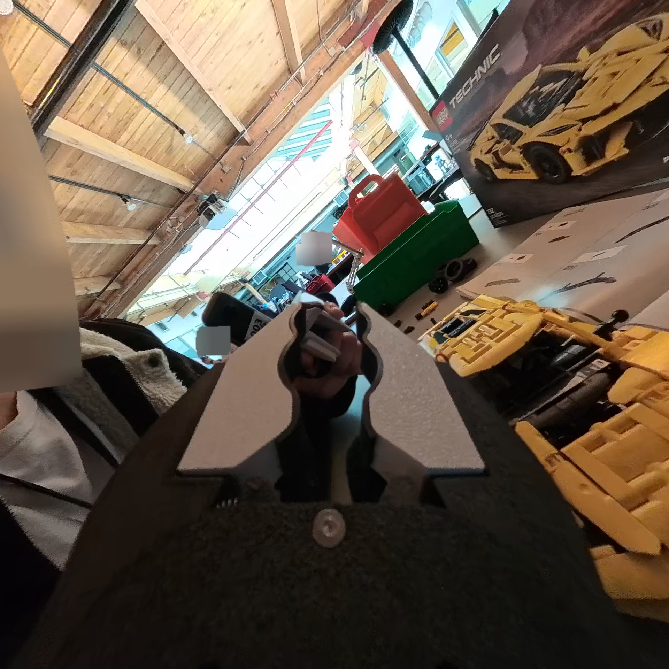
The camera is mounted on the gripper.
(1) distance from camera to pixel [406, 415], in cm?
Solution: 7.5 cm
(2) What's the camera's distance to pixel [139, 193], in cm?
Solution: 424.0 cm
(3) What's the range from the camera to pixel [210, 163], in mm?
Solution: 4885 mm
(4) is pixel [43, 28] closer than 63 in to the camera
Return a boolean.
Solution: false
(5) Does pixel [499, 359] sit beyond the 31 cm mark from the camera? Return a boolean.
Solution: false
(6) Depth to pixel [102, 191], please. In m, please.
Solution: 3.708 m
